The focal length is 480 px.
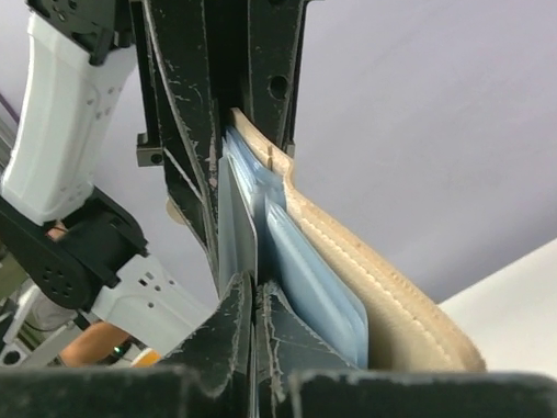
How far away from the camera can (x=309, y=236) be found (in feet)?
0.404

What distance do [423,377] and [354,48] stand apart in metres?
0.644

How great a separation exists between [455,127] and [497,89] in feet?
0.220

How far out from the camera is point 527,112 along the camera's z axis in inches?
24.72

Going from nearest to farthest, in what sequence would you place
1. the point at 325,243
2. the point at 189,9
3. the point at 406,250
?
the point at 325,243 → the point at 189,9 → the point at 406,250

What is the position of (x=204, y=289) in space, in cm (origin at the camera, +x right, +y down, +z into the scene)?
(-12.4, 13.4, 78.5)

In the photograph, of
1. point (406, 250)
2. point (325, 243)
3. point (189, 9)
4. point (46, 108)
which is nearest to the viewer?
point (325, 243)

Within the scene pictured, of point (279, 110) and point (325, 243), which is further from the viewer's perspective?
point (279, 110)

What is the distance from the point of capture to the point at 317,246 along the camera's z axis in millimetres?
120

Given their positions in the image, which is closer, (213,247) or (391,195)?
(213,247)

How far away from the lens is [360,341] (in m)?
0.105

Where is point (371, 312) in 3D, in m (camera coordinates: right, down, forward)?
(0.021, 0.023, 0.105)

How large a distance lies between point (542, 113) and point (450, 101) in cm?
11.6

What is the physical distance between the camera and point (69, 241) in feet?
1.325

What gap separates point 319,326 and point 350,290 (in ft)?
0.043

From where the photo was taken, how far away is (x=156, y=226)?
2.500ft

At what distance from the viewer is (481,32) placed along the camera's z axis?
0.606m

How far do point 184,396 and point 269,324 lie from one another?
6.5 cm

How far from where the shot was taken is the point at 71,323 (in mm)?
770

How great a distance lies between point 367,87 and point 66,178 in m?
0.420

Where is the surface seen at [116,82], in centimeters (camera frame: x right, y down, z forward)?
(-11.7, -9.1, 34.1)

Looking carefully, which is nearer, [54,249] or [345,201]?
[54,249]

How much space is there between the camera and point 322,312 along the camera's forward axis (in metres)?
0.114
